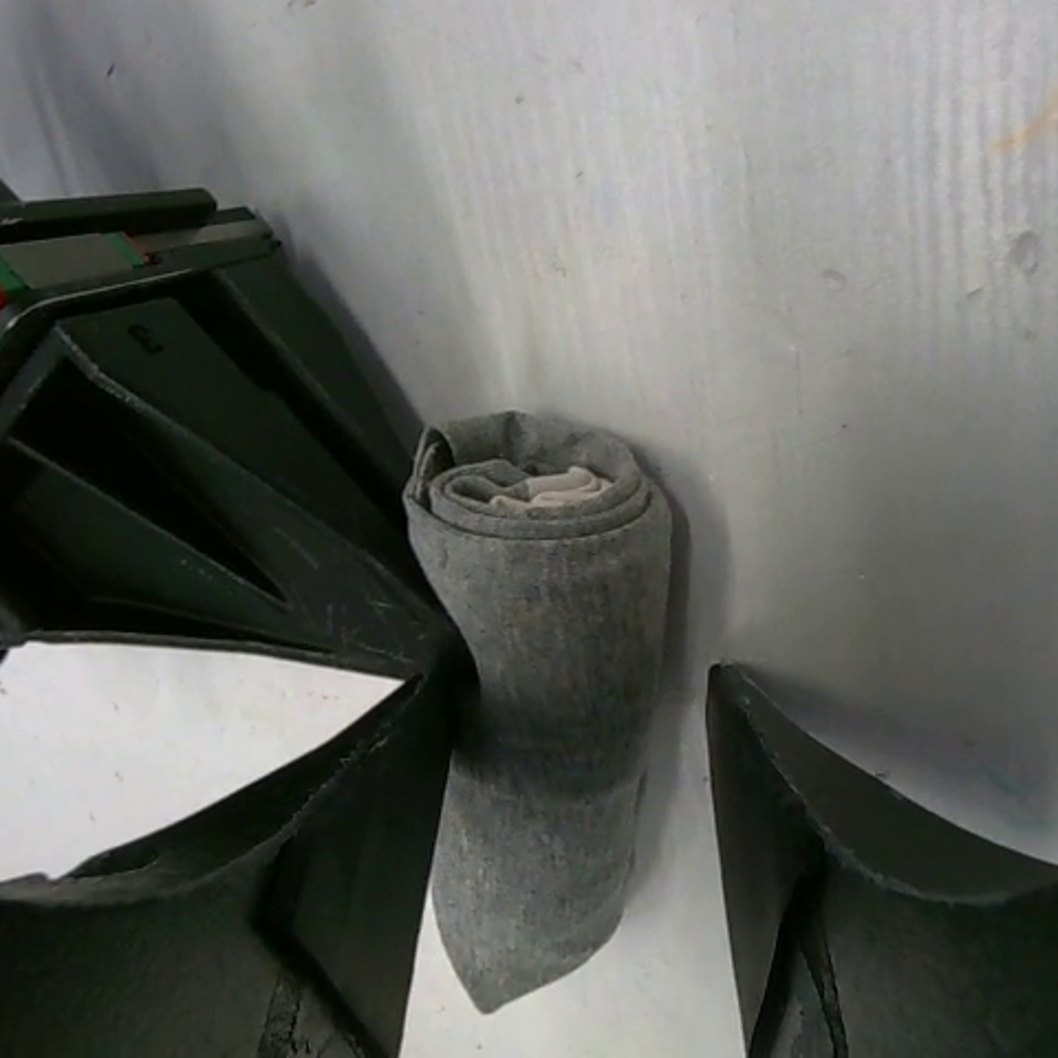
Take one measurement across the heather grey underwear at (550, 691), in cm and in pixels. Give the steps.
Physical size ≈ 10.4 cm
Edges: (532, 415), (570, 970)
Size in the image = √((570 - 532)² + (970 - 415)²) = 556 px
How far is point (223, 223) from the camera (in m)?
0.16
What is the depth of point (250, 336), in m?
0.15
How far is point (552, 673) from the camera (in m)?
0.13
